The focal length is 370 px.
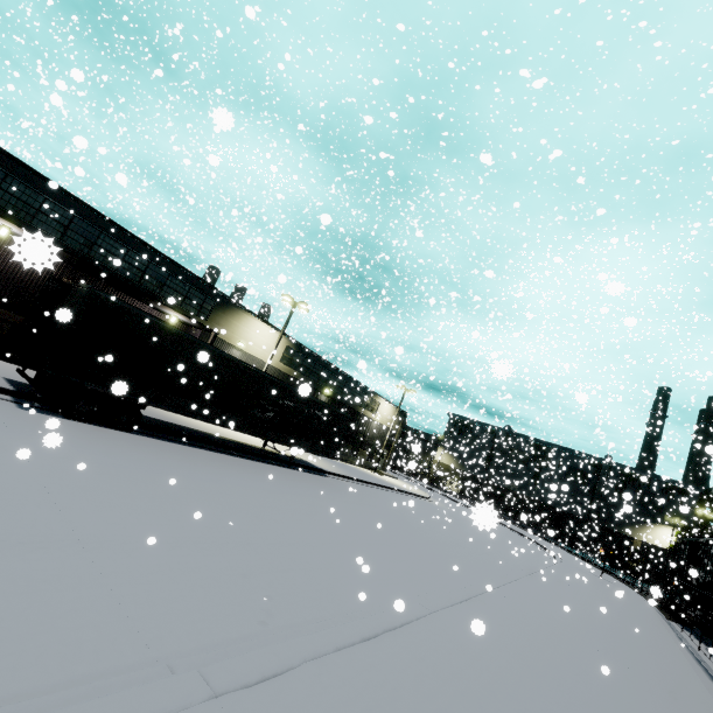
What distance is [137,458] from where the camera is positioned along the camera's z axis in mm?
10080

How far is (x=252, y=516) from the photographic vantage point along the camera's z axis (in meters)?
9.26

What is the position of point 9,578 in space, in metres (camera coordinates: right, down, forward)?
(-3.69, 2.37, 3.88)

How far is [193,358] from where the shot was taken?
13847 millimetres

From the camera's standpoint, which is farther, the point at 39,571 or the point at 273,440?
the point at 273,440

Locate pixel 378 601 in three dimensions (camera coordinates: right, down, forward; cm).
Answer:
(43, 485, 733)

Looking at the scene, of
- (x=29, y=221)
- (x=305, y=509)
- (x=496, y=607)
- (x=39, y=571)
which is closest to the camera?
(x=39, y=571)

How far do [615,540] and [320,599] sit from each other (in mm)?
52814

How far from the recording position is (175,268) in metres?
21.9

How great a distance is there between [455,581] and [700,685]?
6618mm

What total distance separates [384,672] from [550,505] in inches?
2944

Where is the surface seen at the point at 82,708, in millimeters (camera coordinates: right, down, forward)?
(-1929, 2479, 2561)

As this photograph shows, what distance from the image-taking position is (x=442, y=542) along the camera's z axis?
16.8 metres

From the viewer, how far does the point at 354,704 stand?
12.4ft

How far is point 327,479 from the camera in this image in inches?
843

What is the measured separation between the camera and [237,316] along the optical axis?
25.7 meters

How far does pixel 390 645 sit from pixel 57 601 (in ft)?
13.7

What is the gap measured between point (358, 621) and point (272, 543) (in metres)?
3.17

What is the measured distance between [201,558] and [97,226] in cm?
1900

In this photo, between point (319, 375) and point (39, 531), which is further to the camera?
point (319, 375)

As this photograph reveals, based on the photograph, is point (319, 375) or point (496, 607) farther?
point (319, 375)

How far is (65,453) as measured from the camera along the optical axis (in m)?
8.19

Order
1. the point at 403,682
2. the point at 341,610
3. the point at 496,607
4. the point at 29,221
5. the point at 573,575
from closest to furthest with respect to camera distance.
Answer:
the point at 403,682 < the point at 341,610 < the point at 496,607 < the point at 29,221 < the point at 573,575
